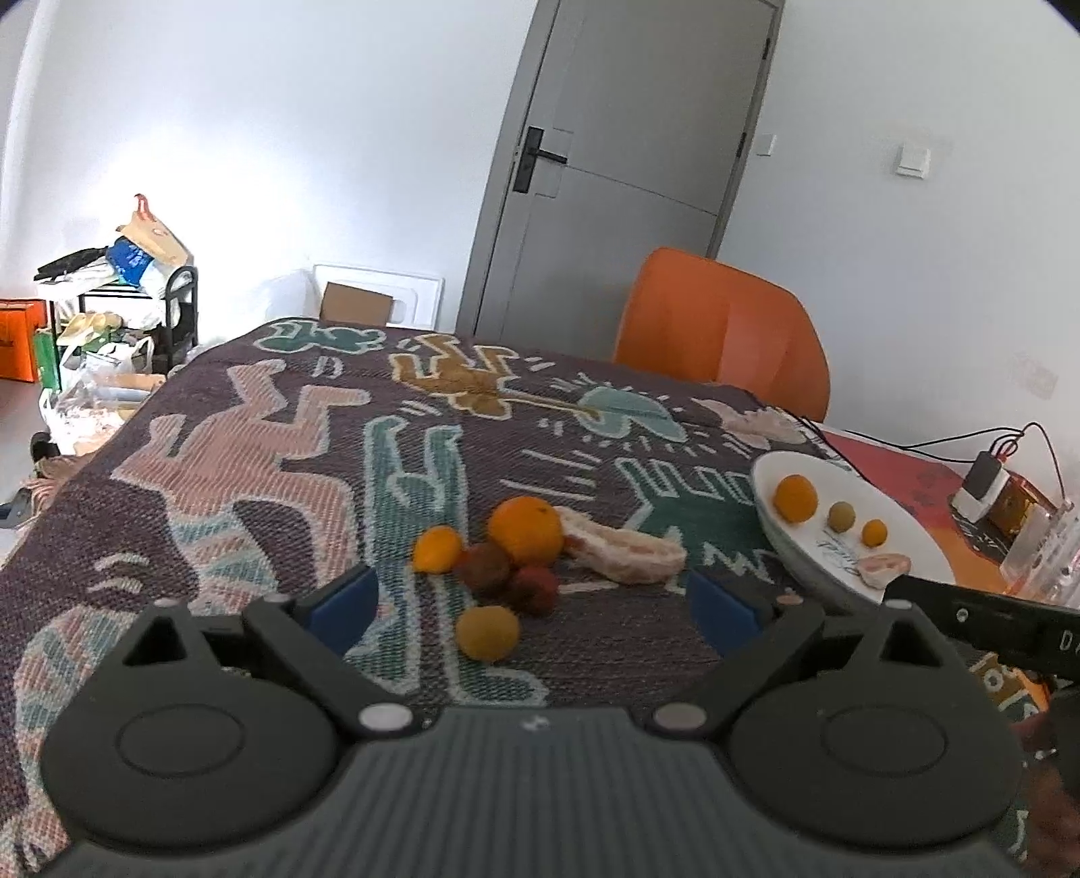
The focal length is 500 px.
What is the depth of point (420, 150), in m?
1.41
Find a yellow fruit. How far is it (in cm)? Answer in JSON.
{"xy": [488, 632], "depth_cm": 20.1}
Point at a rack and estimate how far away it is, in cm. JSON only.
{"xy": [115, 318], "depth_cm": 126.3}
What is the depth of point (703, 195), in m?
1.61
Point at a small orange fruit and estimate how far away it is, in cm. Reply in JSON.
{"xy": [437, 549], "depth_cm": 23.9}
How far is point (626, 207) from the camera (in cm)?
160.3
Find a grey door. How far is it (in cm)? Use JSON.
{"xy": [622, 163], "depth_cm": 151.5}
